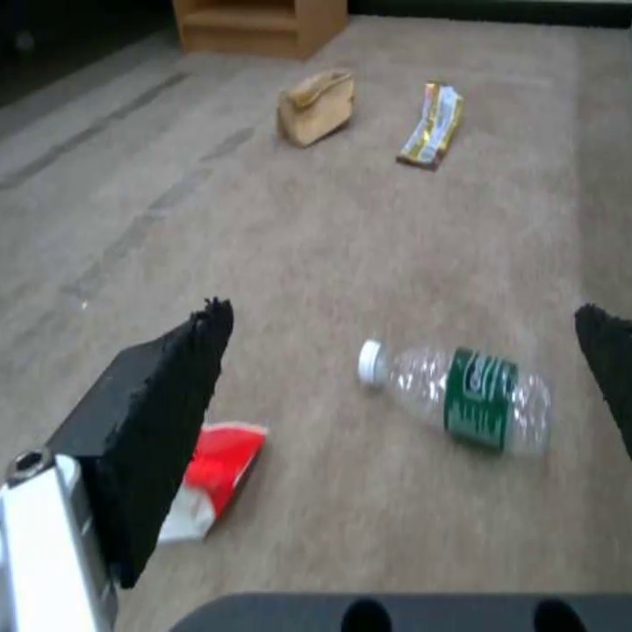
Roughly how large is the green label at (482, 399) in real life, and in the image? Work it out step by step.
Actual size: about 5.4 cm
Endpoints: (445, 392), (509, 404)
Apparent size = sqrt((509 - 445)^2 + (404 - 392)^2) = 65 px
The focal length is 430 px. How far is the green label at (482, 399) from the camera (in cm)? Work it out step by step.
Depth = focal length * actual size / apparent size = 430 * 5.4 / 65 = 35.7 cm
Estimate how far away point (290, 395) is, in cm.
44.7
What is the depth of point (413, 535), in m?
0.35
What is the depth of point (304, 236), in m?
0.63
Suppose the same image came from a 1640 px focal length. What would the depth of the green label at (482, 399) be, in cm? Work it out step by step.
Depth = focal length * actual size / apparent size = 1640 * 5.4 / 65 = 136.2 cm
